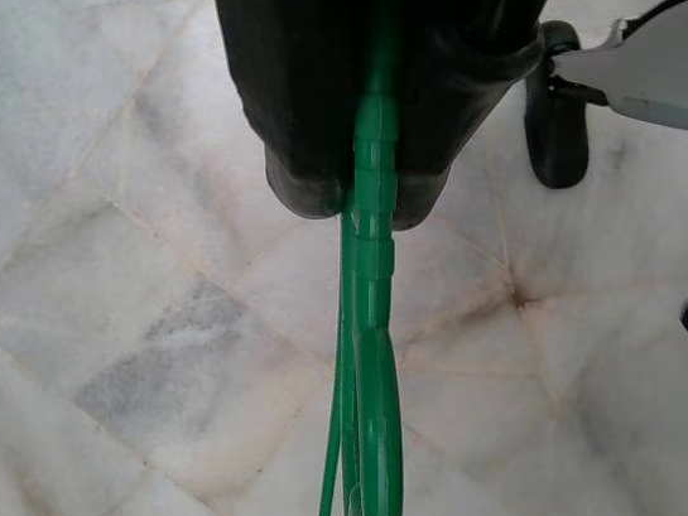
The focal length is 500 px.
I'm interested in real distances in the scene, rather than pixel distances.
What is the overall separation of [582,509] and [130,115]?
765 mm

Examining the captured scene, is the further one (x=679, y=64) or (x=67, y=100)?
(x=67, y=100)

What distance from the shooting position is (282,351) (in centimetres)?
63.6

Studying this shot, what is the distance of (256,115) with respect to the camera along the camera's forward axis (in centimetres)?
7.3

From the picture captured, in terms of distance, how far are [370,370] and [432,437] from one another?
24.47 inches

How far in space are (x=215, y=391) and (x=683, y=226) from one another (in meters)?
0.62

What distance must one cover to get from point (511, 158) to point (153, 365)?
523 mm

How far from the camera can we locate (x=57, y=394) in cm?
65.9

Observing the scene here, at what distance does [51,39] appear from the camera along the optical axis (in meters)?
0.63

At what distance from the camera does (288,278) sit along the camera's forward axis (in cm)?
62.8

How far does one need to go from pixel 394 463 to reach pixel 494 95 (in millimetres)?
49

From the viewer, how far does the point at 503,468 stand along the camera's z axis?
64.1 cm

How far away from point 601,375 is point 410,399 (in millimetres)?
241

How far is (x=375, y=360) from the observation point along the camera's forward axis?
6.6 centimetres

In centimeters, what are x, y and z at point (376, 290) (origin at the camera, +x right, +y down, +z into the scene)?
(0.4, 0.4, 6.8)

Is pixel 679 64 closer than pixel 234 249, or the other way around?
pixel 679 64

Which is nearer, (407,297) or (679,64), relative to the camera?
(679,64)

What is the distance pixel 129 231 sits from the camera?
63.8 centimetres

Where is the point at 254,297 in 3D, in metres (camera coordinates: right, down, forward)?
(-0.113, 0.049, 0.632)

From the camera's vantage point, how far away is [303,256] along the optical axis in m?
0.62

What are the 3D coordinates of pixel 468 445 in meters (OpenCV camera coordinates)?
(0.159, 0.240, 0.639)
